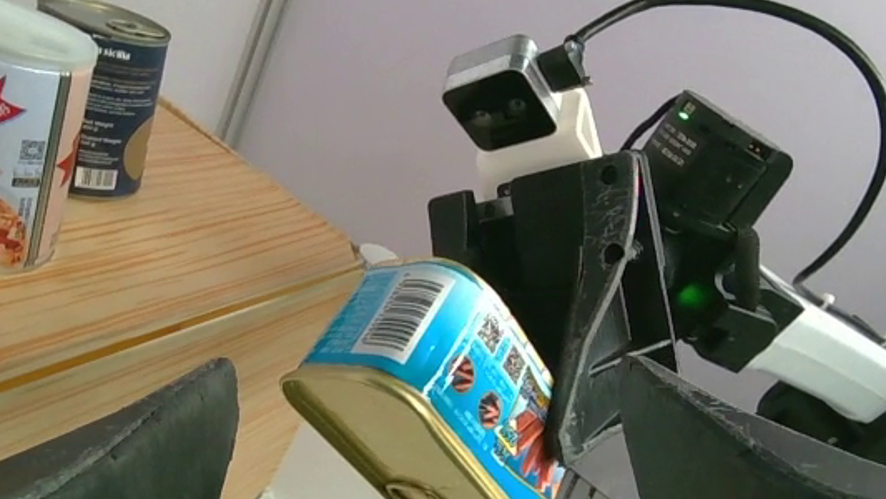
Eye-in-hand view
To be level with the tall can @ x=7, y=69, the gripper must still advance 17.1 cm.
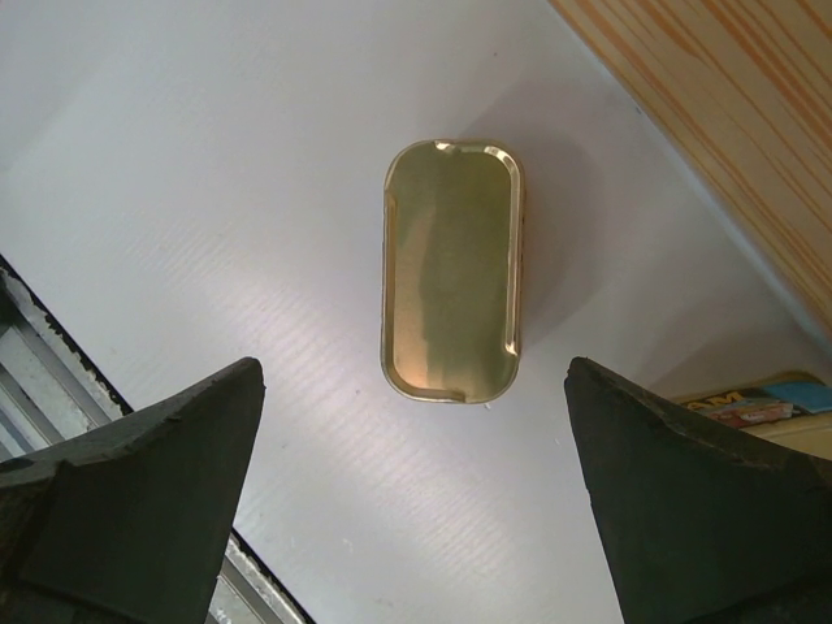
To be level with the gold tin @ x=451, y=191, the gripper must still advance 6.6 cm.
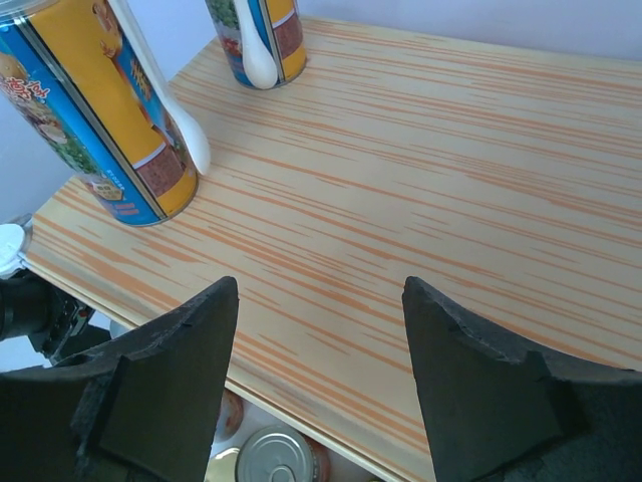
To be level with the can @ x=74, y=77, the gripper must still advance 8.5 cm.
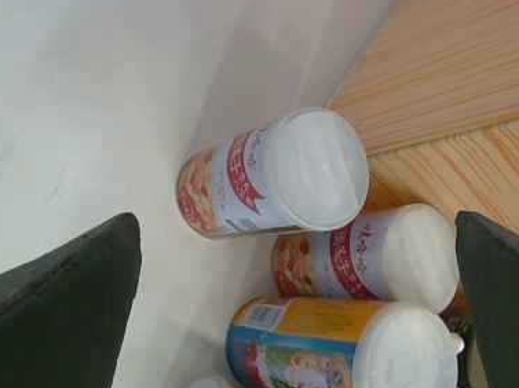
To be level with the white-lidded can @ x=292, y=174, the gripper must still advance 9.1 cm.
